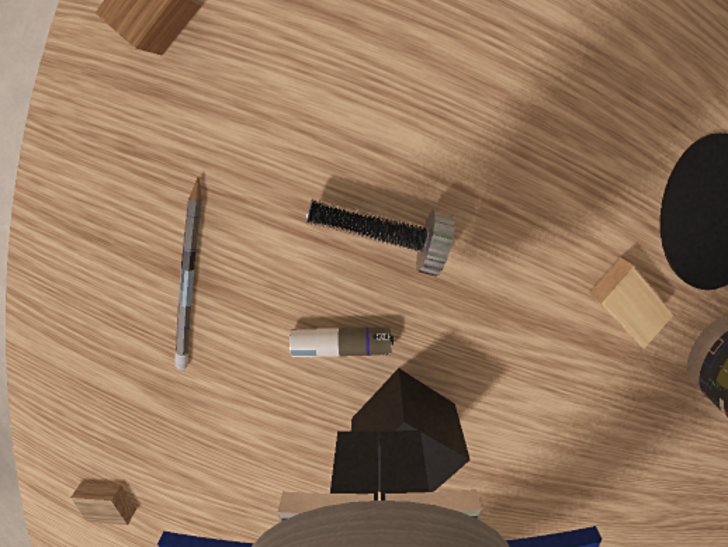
Give me the fingertip distance to the block at <631, 303>.
A. 12 inches B. 6 inches
Answer: B
How far off are the gripper fingertips from the coaster at <716, 211>?
A. 9 inches B. 6 inches C. 13 inches
Answer: A
The pencil at <187, 276> - up or down from the gripper axis in the wrist image?
A. up B. down
Answer: A
Left or right of the claw is the point at <694, 266>?
A. right B. left
Answer: A
Along the approach vector, what's the offset from the TCP to the block at <146, 9>?
A. 4 inches B. 2 inches
Answer: B
You're looking through the wrist camera. How would you move to aim straight at the block at <146, 9>?
A. right 4 inches / down 6 inches B. left 4 inches / up 6 inches C. left 4 inches / down 6 inches D. right 4 inches / up 6 inches
Answer: B
Calculate the tool-frame translation, excluding approach, that aligns the gripper with the bolt at <404, 235>.
A. right 0 inches / up 2 inches B. right 0 inches / down 2 inches
Answer: A
